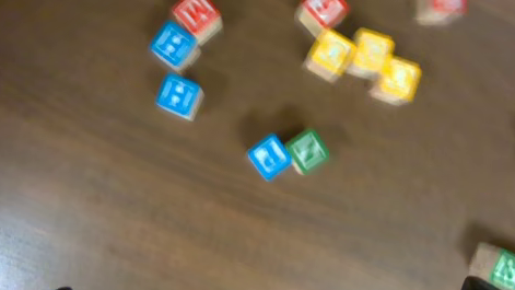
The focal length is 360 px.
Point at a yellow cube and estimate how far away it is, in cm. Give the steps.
Location: (332, 49)
Endpoints: (314, 46), (347, 65)
Span in pixels = √((347 − 314)² + (65 − 46)²) = 38 px
True span ≈ 3.4 cm
Depth = focal length × true span / span in pixels = 360 × 3.4 / 38 = 32.2 cm
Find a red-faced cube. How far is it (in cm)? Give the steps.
Location: (195, 11)
Endpoints: (186, 29), (211, 5)
Span in pixels = √((211 − 186)² + (29 − 5)²) = 35 px
True span ≈ 3.1 cm
Depth = focal length × true span / span in pixels = 360 × 3.1 / 35 = 31.9 cm
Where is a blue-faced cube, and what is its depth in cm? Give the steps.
Location: (270, 157)
Endpoints: (259, 142), (280, 171)
Span in pixels = √((280 − 259)² + (171 − 142)²) = 36 px
True span ≈ 3.2 cm
Depth = focal length × true span / span in pixels = 360 × 3.2 / 36 = 32.0 cm
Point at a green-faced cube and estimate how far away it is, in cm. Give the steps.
Location: (306, 147)
Endpoints: (297, 137), (316, 166)
Span in pixels = √((316 − 297)² + (166 − 137)²) = 35 px
True span ≈ 3.1 cm
Depth = focal length × true span / span in pixels = 360 × 3.1 / 35 = 31.9 cm
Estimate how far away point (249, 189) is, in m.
0.349
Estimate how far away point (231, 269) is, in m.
0.352
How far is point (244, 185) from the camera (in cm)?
34.8
